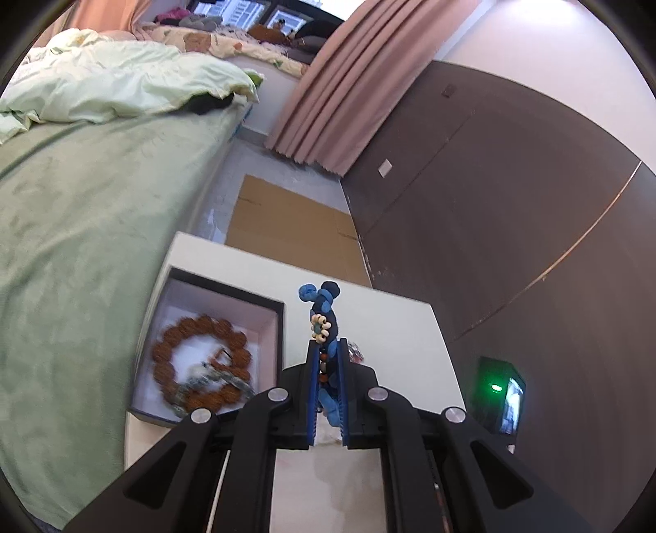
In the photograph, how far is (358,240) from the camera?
1.40 meters

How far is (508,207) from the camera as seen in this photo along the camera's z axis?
25.91 inches

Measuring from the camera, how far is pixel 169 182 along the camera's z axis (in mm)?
311

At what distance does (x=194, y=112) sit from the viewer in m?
0.49

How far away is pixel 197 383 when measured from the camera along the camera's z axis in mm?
168

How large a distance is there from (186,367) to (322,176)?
1.73 metres

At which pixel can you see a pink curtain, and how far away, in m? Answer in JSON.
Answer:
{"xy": [328, 82], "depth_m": 1.138}

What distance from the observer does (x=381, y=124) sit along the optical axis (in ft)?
4.62

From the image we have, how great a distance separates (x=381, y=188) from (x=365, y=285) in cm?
56.7

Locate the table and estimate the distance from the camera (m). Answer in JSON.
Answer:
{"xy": [393, 328], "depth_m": 0.371}

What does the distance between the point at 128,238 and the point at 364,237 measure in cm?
123.7

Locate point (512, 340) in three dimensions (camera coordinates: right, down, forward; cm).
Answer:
(53.3, 17.1, 56.8)

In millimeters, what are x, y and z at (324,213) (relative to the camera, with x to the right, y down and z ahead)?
(-20, -375, 1381)

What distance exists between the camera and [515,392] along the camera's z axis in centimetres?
13.2

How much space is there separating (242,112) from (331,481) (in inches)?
41.81

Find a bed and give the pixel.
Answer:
(82,226)

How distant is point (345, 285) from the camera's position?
1.221ft

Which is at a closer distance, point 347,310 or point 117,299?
point 117,299

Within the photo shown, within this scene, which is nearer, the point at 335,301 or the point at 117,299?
the point at 117,299

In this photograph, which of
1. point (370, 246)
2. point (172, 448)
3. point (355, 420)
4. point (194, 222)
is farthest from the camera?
point (370, 246)
